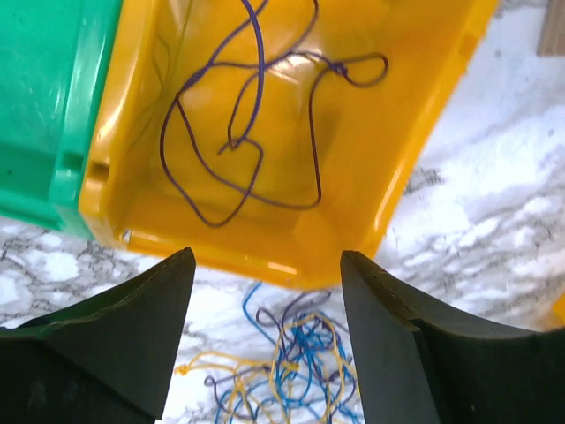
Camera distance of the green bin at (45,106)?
7.0 inches
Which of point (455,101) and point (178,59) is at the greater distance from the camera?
Point (455,101)
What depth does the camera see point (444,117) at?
8.6 inches
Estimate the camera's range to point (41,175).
6.9 inches
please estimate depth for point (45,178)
6.9 inches
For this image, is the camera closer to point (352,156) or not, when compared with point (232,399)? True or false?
True
